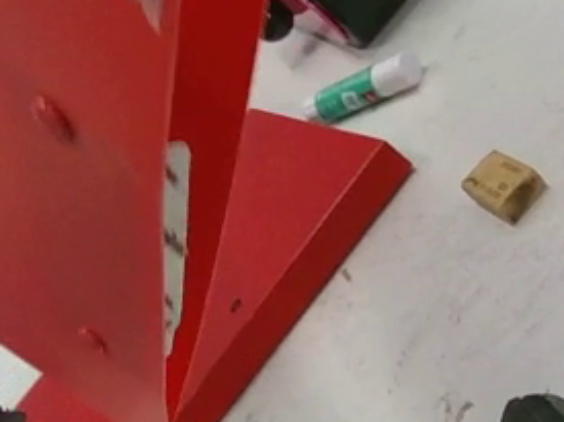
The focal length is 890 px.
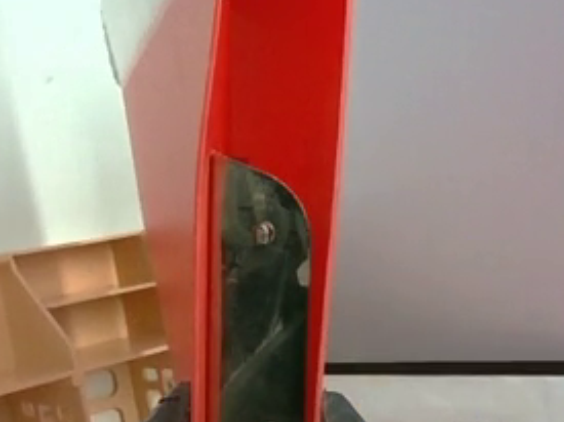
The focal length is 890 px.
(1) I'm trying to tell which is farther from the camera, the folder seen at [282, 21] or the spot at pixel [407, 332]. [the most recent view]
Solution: the spot at pixel [407, 332]
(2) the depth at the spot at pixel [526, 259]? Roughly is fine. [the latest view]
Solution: around 18 in
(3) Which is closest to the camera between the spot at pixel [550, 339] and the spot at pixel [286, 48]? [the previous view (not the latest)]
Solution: the spot at pixel [550, 339]
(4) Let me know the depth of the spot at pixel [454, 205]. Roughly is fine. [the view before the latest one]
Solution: around 16 in
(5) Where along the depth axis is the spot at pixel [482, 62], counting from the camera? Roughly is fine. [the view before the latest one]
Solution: around 18 in
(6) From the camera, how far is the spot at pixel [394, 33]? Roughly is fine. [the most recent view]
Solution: around 20 in
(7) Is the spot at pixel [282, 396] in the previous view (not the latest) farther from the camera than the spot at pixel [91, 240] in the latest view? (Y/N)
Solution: N
